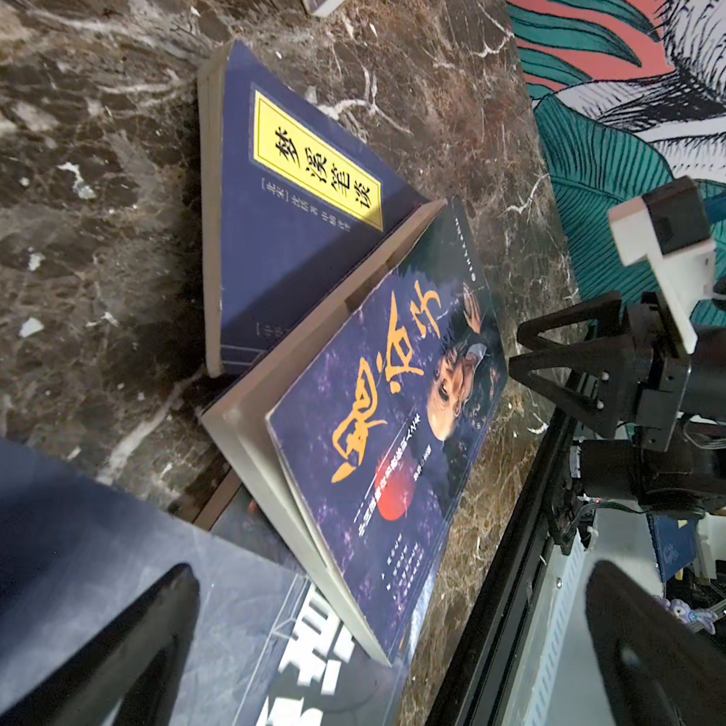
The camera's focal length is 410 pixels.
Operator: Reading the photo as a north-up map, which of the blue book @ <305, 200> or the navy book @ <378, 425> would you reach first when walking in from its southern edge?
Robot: the navy book
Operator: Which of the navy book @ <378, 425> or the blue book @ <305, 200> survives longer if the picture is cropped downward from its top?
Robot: the navy book
